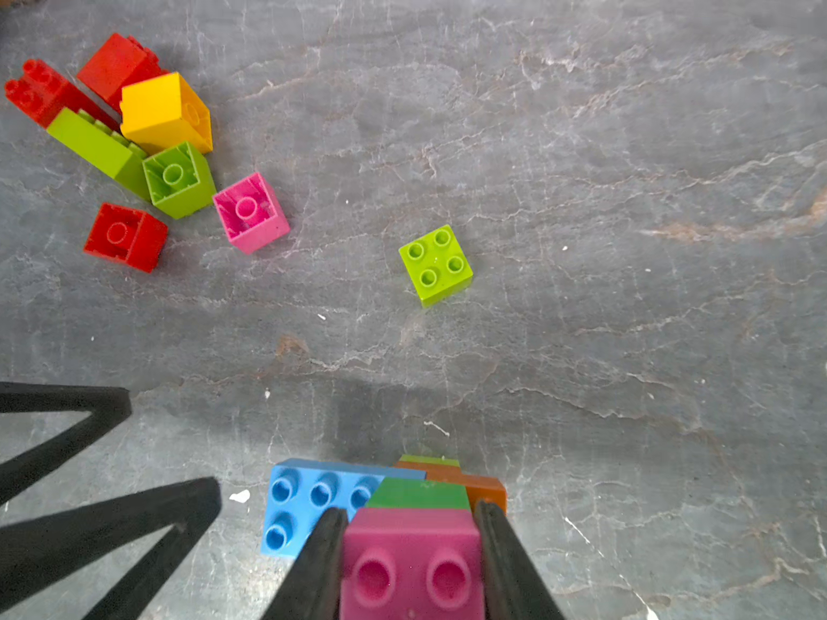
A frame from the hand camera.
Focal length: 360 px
### To give the green brick at x=439, y=270 more sideways clearance from the pink brick at x=254, y=221, which way should the green brick at x=439, y=270 be slid in the image, right or left?
right

### From the camera's perspective, should a hand pushing the pink brick at x=254, y=221 sideways away from the gripper start on its right or left side?
right

### Is the sign of range_to(the blue brick at x=311, y=486) minus range_to(the pink brick at x=254, y=221) negative or positive?
negative

### If the blue brick at x=311, y=486 stays put and the green brick at x=439, y=270 is nudged sideways toward it, is the green brick at x=439, y=270 nudged right or left?
left

### Compared with the pink brick at x=254, y=221, does the blue brick at x=311, y=486 have more room between it and the photo's top edge?
yes

### With a depth crop keeping only points farther than some threshold, which of the blue brick at x=311, y=486 or the pink brick at x=254, y=221 could be kept while the other is removed?
the pink brick

